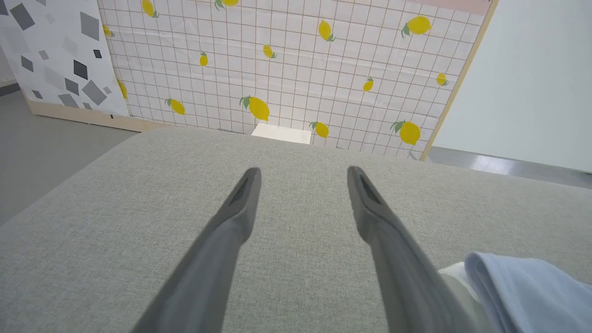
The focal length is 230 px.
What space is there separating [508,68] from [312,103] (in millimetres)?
800

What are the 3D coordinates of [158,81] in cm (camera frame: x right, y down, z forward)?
(-53.5, -30.2, 87.9)

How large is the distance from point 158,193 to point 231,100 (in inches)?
27.14

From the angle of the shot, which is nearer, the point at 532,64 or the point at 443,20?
the point at 443,20

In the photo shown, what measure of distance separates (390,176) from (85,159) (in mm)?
1098

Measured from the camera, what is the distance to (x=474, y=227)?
0.845 ft

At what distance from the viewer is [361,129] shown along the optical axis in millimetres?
889

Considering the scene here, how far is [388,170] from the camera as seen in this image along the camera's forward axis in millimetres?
355

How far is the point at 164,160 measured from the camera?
1.048ft

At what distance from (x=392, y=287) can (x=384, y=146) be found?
3.021ft

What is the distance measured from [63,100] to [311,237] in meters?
1.347

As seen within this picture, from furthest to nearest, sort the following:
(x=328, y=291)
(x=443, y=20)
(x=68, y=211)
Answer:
(x=443, y=20) > (x=68, y=211) > (x=328, y=291)

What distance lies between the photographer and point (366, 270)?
20.1 centimetres

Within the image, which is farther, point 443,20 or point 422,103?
point 422,103

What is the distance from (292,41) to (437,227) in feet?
2.296

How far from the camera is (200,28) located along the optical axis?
75.4 cm

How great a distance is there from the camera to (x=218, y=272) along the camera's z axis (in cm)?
6.8

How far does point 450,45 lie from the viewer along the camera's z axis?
0.696 meters

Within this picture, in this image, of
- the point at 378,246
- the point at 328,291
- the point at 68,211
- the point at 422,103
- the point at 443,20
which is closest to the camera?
the point at 378,246

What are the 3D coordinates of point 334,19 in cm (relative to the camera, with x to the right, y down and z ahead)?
(12.6, -43.4, 69.7)

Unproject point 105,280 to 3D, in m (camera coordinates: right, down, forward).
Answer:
(-0.151, 0.098, 0.172)

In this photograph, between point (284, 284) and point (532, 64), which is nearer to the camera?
point (284, 284)

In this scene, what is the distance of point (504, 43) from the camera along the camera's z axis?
81.3 centimetres
